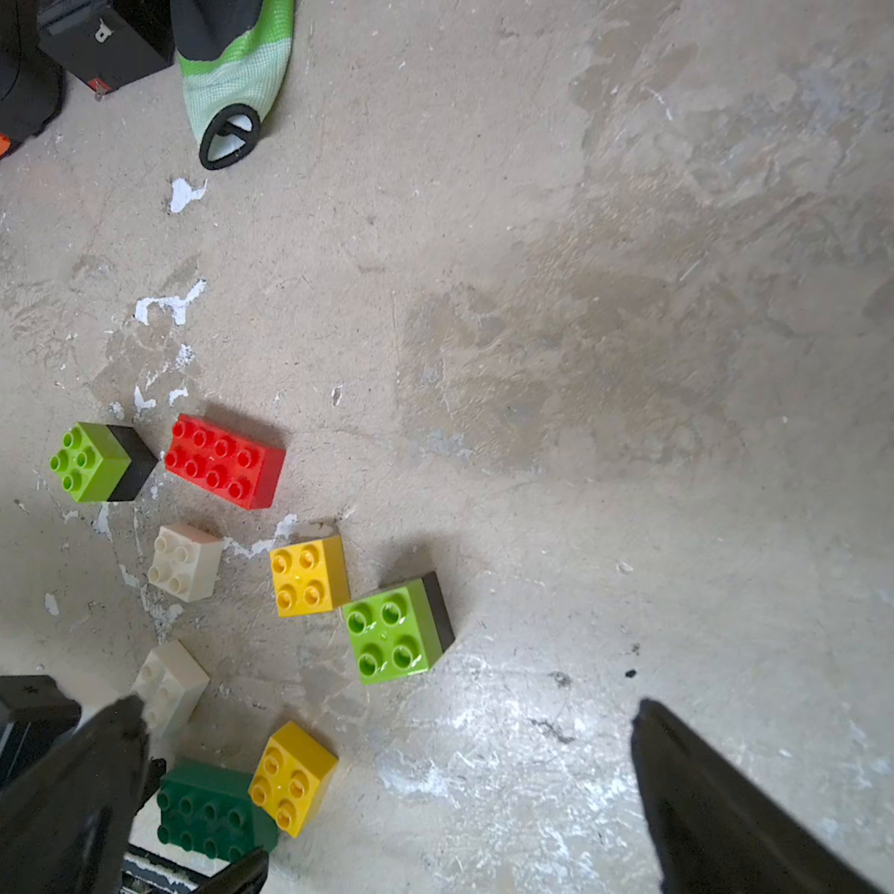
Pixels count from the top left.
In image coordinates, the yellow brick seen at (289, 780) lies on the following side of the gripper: left.
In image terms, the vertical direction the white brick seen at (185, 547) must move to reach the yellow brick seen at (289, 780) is down.
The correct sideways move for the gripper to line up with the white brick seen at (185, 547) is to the left.
